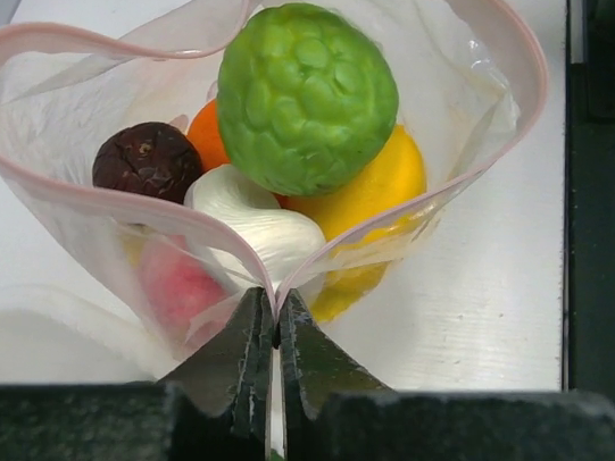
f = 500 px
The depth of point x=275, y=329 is 0.11 m.
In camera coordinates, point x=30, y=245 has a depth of 0.52 m.
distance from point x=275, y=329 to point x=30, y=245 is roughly 0.50 m
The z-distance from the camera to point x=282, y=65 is 0.17 m.
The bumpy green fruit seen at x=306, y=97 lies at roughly 0.17 m from the camera.
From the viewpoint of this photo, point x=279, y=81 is 0.17 m away.
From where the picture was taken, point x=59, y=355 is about 0.39 m away.
